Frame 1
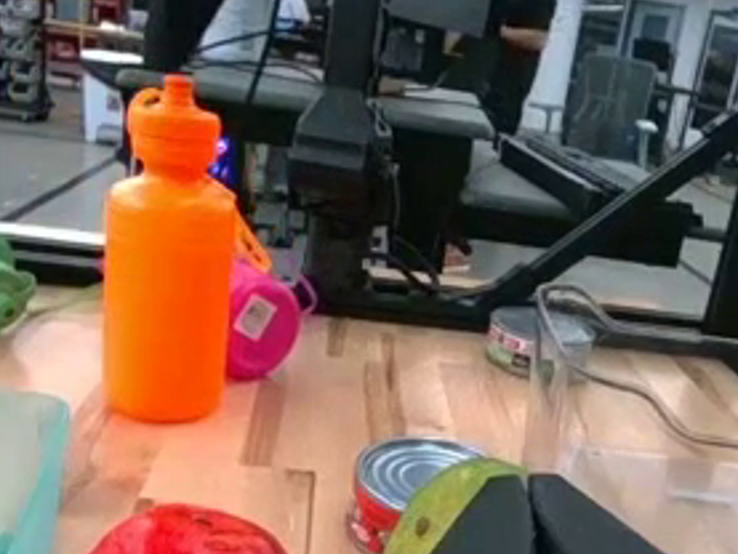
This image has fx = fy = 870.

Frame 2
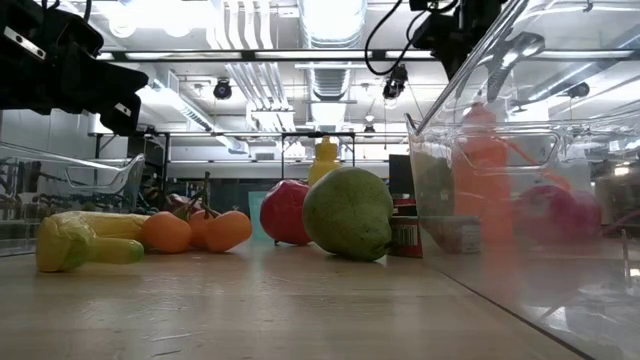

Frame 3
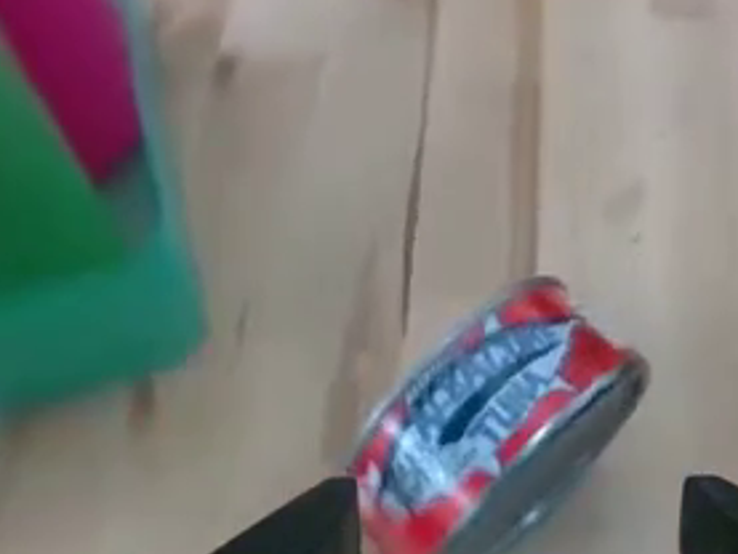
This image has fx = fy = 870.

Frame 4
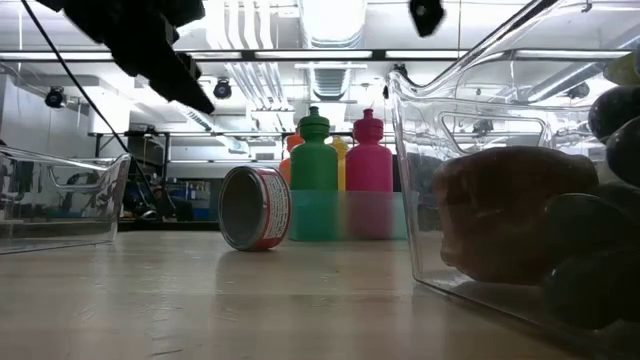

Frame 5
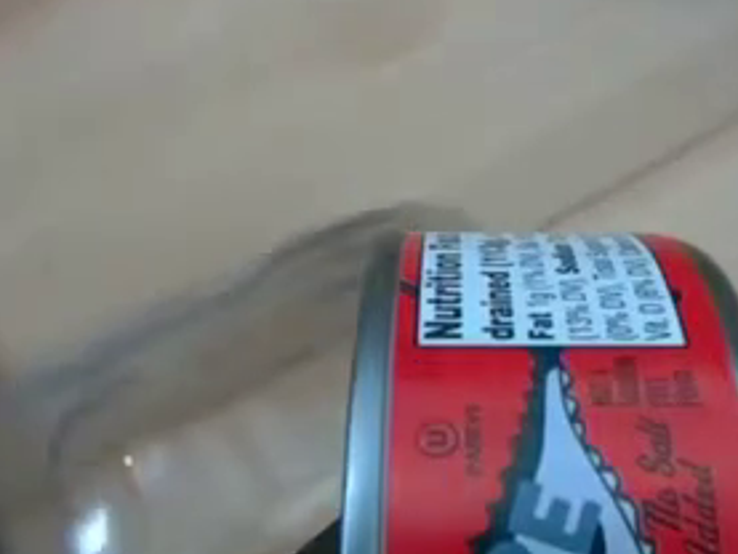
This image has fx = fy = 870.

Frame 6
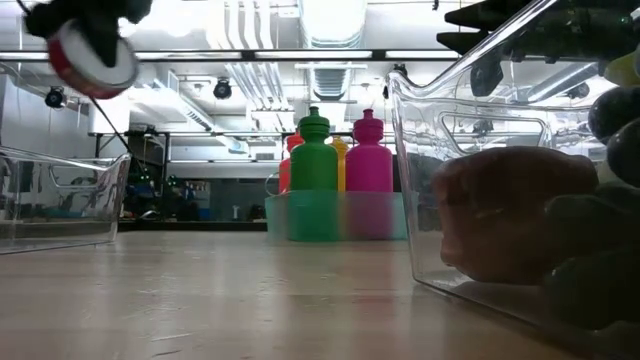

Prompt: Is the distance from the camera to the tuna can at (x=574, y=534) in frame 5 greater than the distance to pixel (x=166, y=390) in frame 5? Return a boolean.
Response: false

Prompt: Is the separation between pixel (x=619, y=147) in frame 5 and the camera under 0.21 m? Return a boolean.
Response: false

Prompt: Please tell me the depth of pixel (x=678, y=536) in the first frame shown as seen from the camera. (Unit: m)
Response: Around 0.418 m.

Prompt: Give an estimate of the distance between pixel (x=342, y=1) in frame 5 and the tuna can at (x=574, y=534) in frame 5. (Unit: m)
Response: They're about 0.269 m apart.

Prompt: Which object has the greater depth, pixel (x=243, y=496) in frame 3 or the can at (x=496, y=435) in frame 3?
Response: Pixel (x=243, y=496) in frame 3.

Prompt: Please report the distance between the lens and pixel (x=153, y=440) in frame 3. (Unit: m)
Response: The camera is 0.283 m from pixel (x=153, y=440) in frame 3.

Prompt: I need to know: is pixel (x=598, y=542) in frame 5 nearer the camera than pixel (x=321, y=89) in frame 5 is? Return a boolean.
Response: true

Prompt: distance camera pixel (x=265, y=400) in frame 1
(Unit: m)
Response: I'd estimate 0.574 m.

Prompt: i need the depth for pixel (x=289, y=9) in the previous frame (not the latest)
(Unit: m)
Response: That's 0.304 m.

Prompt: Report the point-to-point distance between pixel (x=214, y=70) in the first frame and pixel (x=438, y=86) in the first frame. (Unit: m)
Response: Somewhere around 0.324 m.

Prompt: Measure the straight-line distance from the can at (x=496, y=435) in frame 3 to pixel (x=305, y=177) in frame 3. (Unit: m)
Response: I get 0.173 m.

